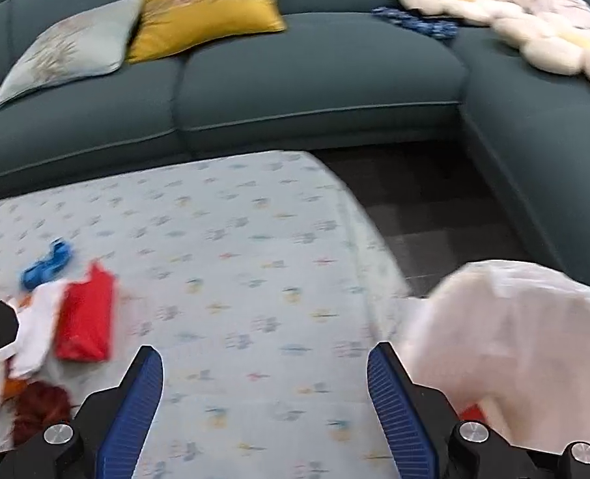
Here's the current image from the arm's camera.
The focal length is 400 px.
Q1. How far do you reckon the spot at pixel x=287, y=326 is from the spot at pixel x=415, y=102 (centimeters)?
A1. ~73.0 cm

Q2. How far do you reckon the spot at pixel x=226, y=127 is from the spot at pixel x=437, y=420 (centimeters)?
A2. ~87.0 cm

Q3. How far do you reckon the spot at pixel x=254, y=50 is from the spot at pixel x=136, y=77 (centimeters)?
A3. ~30.1 cm

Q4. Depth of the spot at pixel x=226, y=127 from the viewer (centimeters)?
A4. ~88.1 cm

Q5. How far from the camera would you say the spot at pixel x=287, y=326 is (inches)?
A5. ~13.9 in

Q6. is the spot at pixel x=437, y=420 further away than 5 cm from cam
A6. Yes

